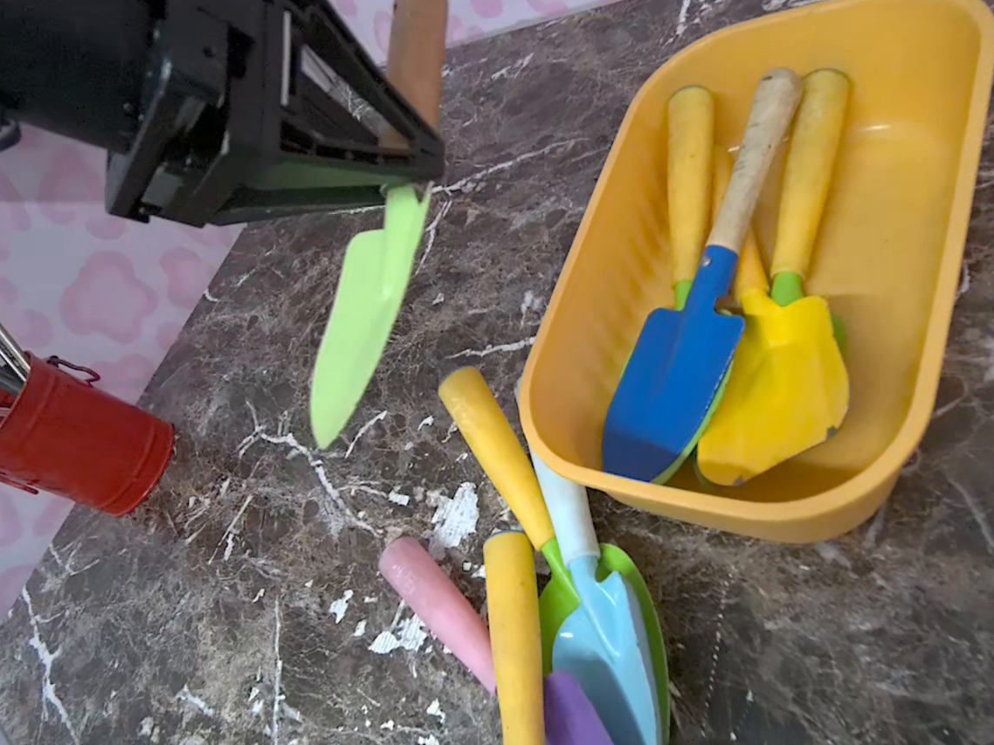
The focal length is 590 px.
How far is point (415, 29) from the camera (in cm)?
24.0
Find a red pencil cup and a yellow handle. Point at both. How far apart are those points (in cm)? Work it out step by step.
Red pencil cup: pixel (79, 446), depth ≈ 47.9 cm
Yellow handle: pixel (463, 391), depth ≈ 30.8 cm
Difference in the image plane ≈ 34.3 cm
Depth difference = 47.9 − 30.8 = 17.1 cm
Straight-line distance = √(difference in the image plane² + depth difference²) = √(34.3² + 17.1²) = 38.3 cm
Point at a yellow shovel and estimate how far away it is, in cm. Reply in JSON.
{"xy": [783, 406], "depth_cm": 24.8}
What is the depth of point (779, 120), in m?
0.288
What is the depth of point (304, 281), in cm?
55.1
